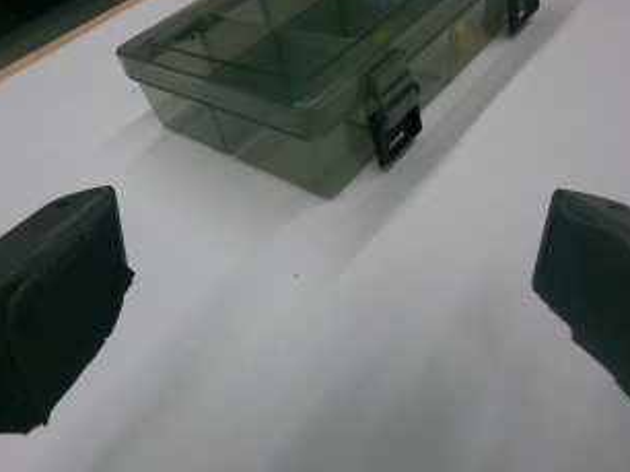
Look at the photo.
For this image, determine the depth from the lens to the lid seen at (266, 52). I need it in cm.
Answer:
20.6 centimetres.
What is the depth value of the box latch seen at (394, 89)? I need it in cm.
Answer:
16.8 centimetres.
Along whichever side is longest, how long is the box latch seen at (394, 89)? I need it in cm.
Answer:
4.1 centimetres.
